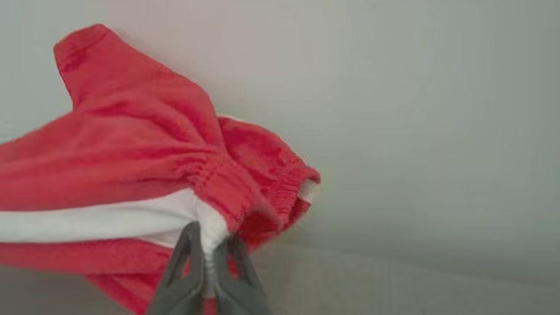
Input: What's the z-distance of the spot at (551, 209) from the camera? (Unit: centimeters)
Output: about 35.4cm
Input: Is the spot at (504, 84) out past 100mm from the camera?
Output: yes
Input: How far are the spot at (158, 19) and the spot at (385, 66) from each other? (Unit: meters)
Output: about 0.206m
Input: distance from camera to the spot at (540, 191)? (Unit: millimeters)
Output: about 346mm
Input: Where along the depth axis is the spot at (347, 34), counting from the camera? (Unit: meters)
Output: about 0.307m
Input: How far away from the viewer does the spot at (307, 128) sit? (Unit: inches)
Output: about 14.3in
